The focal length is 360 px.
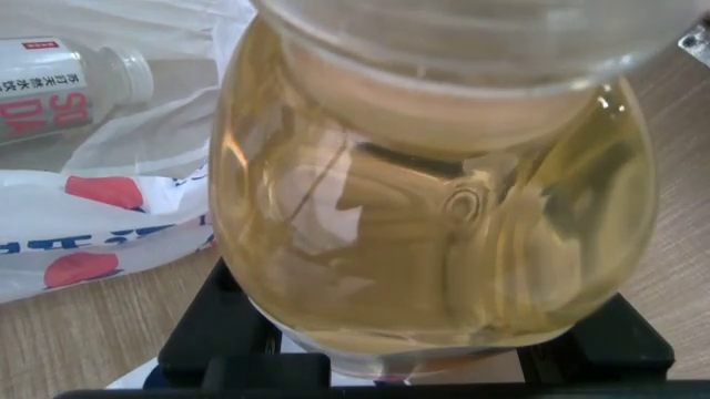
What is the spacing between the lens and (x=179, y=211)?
0.16 meters

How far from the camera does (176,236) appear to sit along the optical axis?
0.18 metres

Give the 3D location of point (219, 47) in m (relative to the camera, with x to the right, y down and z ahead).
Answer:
(-0.110, -0.121, 0.297)

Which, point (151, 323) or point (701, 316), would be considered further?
point (701, 316)

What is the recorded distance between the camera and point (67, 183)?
13.6cm

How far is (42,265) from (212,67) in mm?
205

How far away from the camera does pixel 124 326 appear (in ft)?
0.64

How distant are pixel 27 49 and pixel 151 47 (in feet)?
0.24

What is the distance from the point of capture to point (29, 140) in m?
0.21

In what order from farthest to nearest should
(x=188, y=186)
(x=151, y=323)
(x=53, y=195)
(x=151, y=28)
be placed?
(x=151, y=28) > (x=151, y=323) > (x=188, y=186) > (x=53, y=195)

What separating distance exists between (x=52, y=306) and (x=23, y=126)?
106mm

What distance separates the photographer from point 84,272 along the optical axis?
171mm

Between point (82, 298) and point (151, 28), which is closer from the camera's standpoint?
point (82, 298)

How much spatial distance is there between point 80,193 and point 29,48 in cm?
13.8

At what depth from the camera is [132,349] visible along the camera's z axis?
0.618ft

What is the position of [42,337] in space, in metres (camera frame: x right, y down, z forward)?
(-0.151, 0.070, 0.174)

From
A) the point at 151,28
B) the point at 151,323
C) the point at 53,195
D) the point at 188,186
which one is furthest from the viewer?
the point at 151,28

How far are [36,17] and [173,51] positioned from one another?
8.2 centimetres

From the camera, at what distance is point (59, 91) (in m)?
0.21

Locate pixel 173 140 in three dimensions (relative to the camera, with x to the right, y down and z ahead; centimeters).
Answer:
(-14.0, -4.2, 28.2)

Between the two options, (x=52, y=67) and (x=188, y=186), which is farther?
(x=52, y=67)

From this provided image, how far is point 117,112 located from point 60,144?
0.131ft

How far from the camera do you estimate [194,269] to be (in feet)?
0.76
